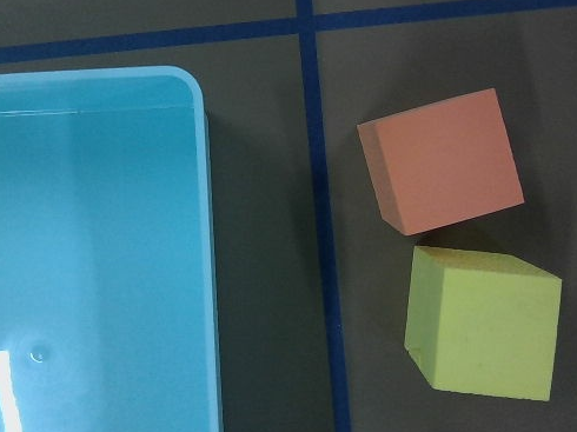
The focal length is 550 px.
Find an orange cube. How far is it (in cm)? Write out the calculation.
Pixel: (440, 164)
Endpoints: (425, 106), (457, 221)
Apparent size = sqrt((457 - 425)**2 + (221 - 106)**2) = 119 px
Real size ~ 6.0 cm
Distance from the camera = focal length * real size / apparent size = 550 * 6.0 / 119 = 27.7 cm
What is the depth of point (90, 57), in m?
0.34
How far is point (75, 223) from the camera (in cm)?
34.0
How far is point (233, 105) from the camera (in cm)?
33.6
